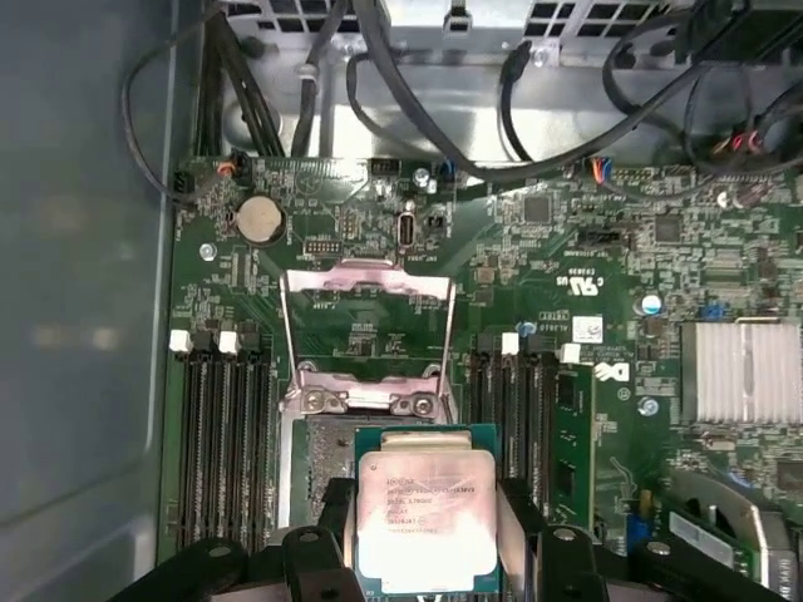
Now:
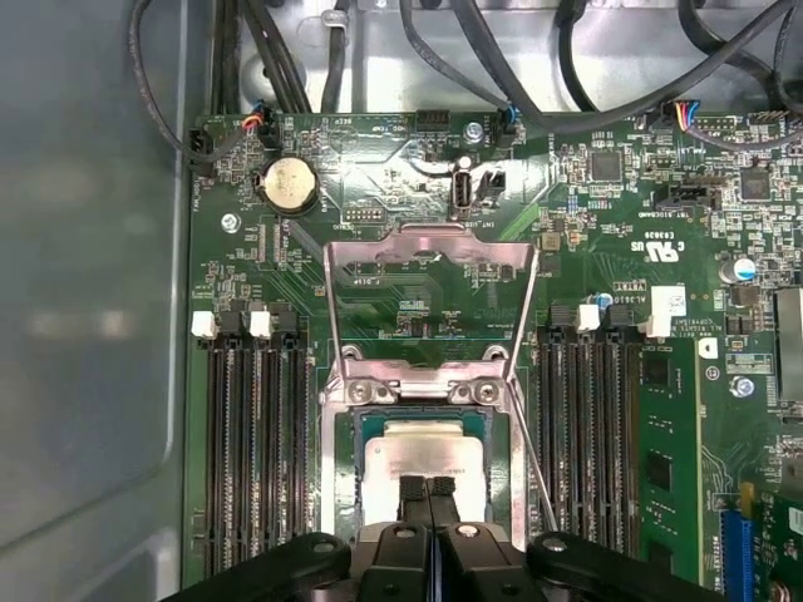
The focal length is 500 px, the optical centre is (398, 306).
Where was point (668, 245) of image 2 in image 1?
[589, 280]
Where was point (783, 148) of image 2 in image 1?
[693, 198]
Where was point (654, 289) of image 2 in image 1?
[575, 319]
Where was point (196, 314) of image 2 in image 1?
[173, 332]
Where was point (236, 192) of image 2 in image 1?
[213, 225]
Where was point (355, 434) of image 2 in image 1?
[310, 438]
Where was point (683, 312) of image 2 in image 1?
[599, 340]
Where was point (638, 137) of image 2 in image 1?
[566, 184]
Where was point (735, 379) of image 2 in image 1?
[643, 399]
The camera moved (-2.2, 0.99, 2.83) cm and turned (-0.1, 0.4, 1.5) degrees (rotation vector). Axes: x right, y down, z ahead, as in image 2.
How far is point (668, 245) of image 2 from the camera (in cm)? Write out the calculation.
In image 1: (589, 280)
Lens distortion: small
With the camera's turn undone = (589, 280) rotated by (0.1, -0.4, -1.5) degrees = (584, 274)
Parallax in x = 584 − 668 = -84 px
Pixels from centre = 584 − 398 = 186 px
Depth = (focal length × move right − pixels from centre × move ahead) / parallax = (500 × (-2.2) − 186 × 2.83) / (-84) = (-1100 − 526.38) / (-84) = -1626.38 / (-84) = 19.4 cm
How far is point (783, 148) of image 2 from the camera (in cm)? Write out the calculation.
In image 1: (693, 198)
Lens distortion: small
With the camera's turn undone = (693, 198) rotated by (0.1, -0.4, -1.5) degrees = (686, 190)
Parallax in x = 686 − 783 = -97 px
Pixels from centre = 686 − 398 = 288 px
Depth = (focal length × move right − pixels from centre × move ahead) / parallax = (500 × (-2.2) − 288 × 2.83) / (-97) = (-1100 − 815.04) / (-97) = -1915.04 / (-97) = 19.7 cm
